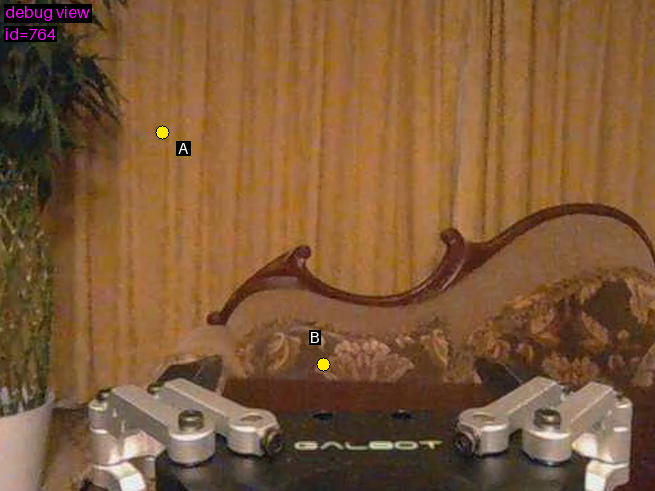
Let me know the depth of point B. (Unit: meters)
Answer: 1.71
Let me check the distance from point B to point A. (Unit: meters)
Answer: 1.36
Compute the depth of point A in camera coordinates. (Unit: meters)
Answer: 2.42
